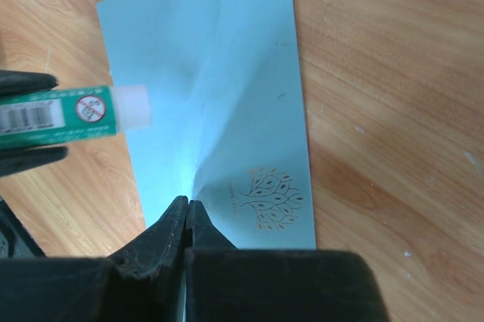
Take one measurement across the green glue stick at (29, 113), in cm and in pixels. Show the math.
Real size ≈ 1.7 cm
Edge pixels: (27, 95), (33, 146)
Apparent size = √((33 − 27)² + (146 − 95)²) = 51 px
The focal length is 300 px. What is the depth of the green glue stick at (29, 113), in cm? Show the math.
Depth = focal length × real size ÷ apparent size = 300 × 1.7 ÷ 51 = 10.0 cm
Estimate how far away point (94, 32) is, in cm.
18.1
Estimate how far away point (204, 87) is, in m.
0.14
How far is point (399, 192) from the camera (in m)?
0.11
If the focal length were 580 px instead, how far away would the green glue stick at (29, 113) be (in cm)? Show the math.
Depth = focal length × real size ÷ apparent size = 580 × 1.7 ÷ 51 = 19.3 cm
